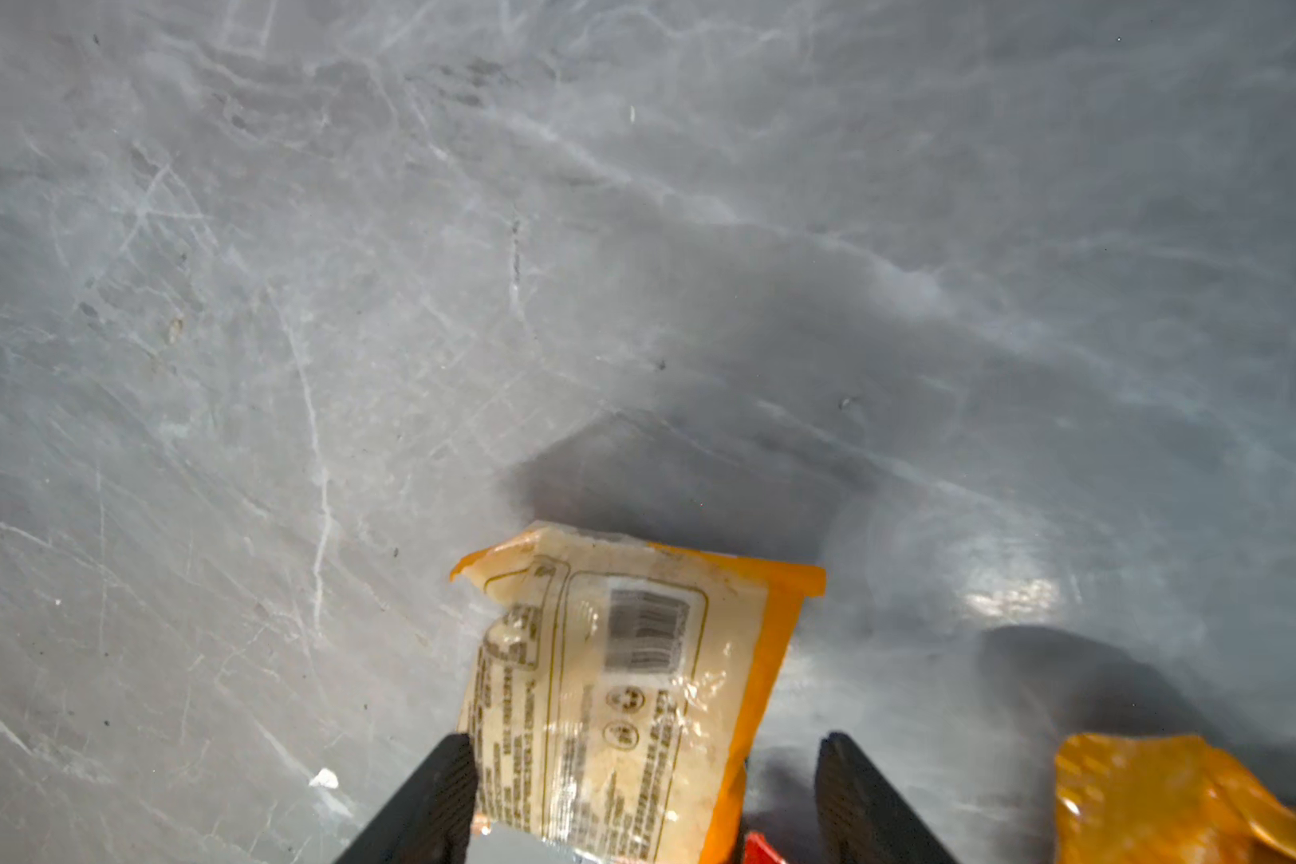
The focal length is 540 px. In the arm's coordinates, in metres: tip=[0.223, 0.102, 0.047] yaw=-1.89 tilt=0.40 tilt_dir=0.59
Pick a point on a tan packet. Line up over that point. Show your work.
Tan packet: at (627, 656)
Where the gripper would land: (656, 718)
Error right in the picture ≈ -0.005 m
Error up in the picture ≈ 0.012 m
Picture right, in the arm's axes = (cos(yaw), sin(yaw)) = (cos(-1.89), sin(-1.89)) = (-0.314, -0.949)
Picture up, in the arm's axes = (-sin(yaw), cos(yaw)) = (0.949, -0.314)
Move = error right × picture right + error up × picture up = -0.005 × (-0.314, -0.949) + 0.012 × (0.949, -0.314) = (0.013, 0.001) m
Target = tip + move = (0.223, 0.102) + (0.013, 0.001) = (0.236, 0.103) m
Distance to move = √(0.013² + 0.001²) = 0.013 m
Lined up before the move (within 0.02 m)? 0.013 < 0.02, so yes
